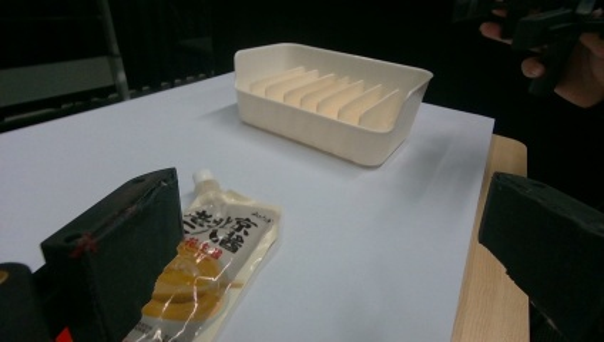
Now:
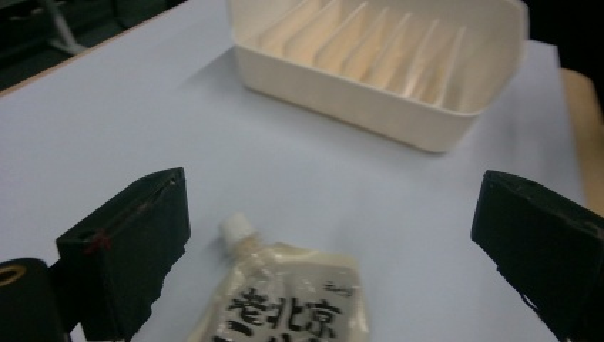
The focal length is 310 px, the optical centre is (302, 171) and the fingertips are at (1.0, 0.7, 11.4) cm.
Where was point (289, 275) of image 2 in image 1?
[231, 207]
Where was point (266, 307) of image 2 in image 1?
[209, 221]
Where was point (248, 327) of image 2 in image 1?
[193, 225]
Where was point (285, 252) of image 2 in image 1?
[234, 199]
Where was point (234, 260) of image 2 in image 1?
[197, 195]
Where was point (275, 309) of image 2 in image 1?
[215, 223]
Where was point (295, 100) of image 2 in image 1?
[273, 129]
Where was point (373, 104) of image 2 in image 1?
[320, 127]
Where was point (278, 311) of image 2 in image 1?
[216, 224]
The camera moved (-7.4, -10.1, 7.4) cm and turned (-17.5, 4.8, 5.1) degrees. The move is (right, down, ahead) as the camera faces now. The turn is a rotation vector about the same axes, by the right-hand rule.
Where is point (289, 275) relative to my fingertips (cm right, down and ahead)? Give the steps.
Same point in image 1: (231, 207)
Lens distortion: small
With the camera's turn undone = (231, 207) rotated by (17.5, -4.8, -5.1) degrees = (202, 119)
Disparity in y = 119 − 275 = -156 px
Pixels from centre = 119 − 171 = -52 px
Depth = (focal length × move down − pixels from centre × move ahead) ÷ disparity = (310 × (-10.1) − (-52) × 7.4) ÷ (-156) = (-3131 − (-384.8)) ÷ (-156) = -2746.2 ÷ (-156) = 17.6 cm
Right of the camera = (x − centre x) × depth ÷ focal length = (289 − 302) × 17.6 ÷ 310 = -0.7 cm
Down from the camera = (y − centre y) × depth ÷ focal length = (275 − 171) × 17.6 ÷ 310 = 5.9 cm
Offset = (right, down, depth) − fingertips = (-0.7, 5.9, 17.6) − (1.0, 0.7, 11.4) = (-1.7, 5.2, 6.2) cm
Between the fingers? no
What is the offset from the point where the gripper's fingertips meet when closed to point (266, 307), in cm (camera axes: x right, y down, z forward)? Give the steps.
Same point in image 1: (209, 221)
Lens distortion: small
With the camera's turn undone = (209, 221) rotated by (17.5, -4.8, -5.1) degrees = (181, 135)
Disparity in y = 135 − 307 = -172 px
Pixels from centre = 135 − 171 = -36 px
Depth = (focal length × move down − pixels from centre × move ahead) ÷ disparity = (310 × (-10.1) − (-36) × 7.4) ÷ (-172) = (-3131 − (-266.4)) ÷ (-172) = -2864.6 ÷ (-172) = 16.7 cm
Right of the camera = (x − centre x) × depth ÷ focal length = (266 − 302) × 16.7 ÷ 310 = -1.9 cm
Down from the camera = (y − centre y) × depth ÷ focal length = (307 − 171) × 16.7 ÷ 310 = 7.3 cm
Offset = (right, down, depth) − fingertips = (-1.9, 7.3, 16.7) − (1.0, 0.7, 11.4) = (-2.9, 6.6, 5.3) cm
Between the fingers? no
